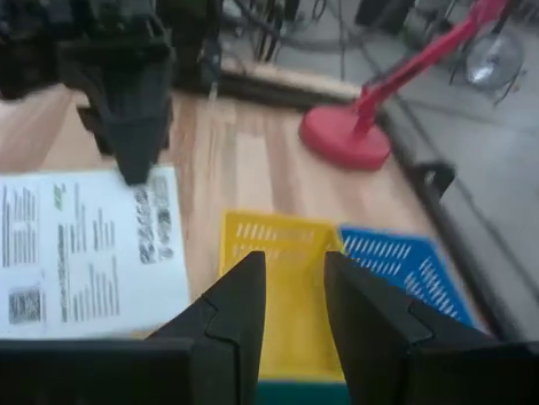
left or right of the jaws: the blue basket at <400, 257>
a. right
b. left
a. right
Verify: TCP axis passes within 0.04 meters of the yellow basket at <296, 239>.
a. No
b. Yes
a. No
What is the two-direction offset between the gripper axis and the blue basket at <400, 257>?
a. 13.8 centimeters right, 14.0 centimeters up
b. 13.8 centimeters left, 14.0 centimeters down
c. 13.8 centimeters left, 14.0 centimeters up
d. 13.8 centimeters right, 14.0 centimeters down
d. 13.8 centimeters right, 14.0 centimeters down
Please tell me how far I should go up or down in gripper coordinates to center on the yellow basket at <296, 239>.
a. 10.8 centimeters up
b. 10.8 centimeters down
b. 10.8 centimeters down
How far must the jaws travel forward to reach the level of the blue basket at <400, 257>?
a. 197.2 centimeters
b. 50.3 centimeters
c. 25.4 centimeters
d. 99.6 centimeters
c. 25.4 centimeters
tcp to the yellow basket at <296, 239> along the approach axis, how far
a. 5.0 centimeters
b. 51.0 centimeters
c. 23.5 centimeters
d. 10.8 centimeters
c. 23.5 centimeters
